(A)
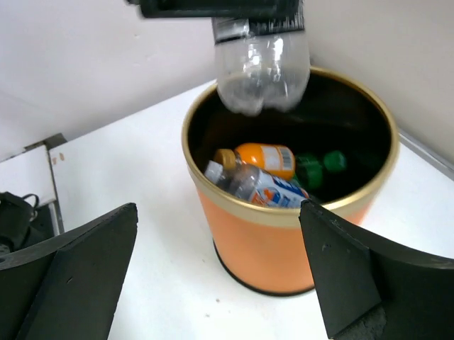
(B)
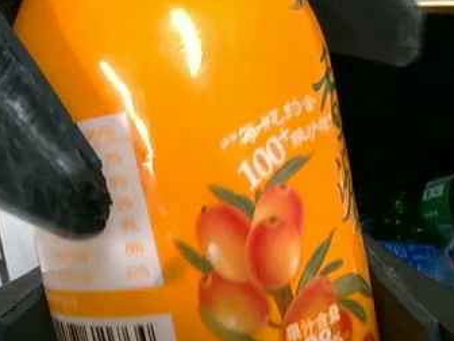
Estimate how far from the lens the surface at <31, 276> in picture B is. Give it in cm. 11.1 centimeters
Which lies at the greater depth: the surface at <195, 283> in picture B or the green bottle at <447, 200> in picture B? The green bottle at <447, 200> in picture B
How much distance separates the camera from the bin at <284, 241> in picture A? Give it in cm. 27.7 centimeters
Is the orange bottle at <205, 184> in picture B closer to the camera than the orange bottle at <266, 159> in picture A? Yes
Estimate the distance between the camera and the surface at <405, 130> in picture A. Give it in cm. 63.4 centimeters
